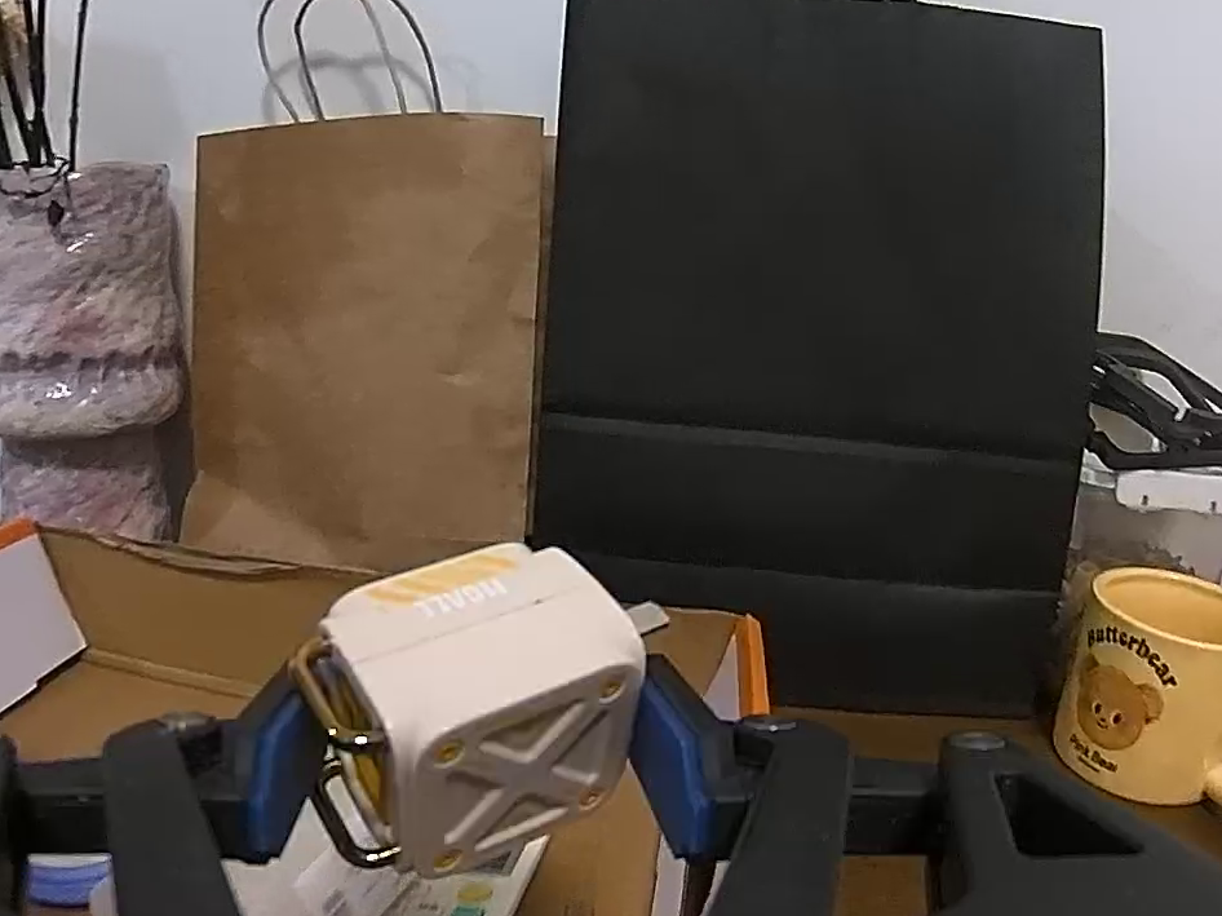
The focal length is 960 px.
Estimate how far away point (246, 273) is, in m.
0.520
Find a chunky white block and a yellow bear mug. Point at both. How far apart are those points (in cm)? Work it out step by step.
Chunky white block: pixel (490, 715), depth ≈ 11.7 cm
Yellow bear mug: pixel (1174, 702), depth ≈ 30.8 cm
Offset across the image ≈ 29.2 cm
Depth offset = 30.8 - 11.7 = 19.1 cm
Straight-line distance = √(offset across the image² + depth offset²) = √(29.2² + 19.1²) = 34.9 cm
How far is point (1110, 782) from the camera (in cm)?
33.0
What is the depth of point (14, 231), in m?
0.458
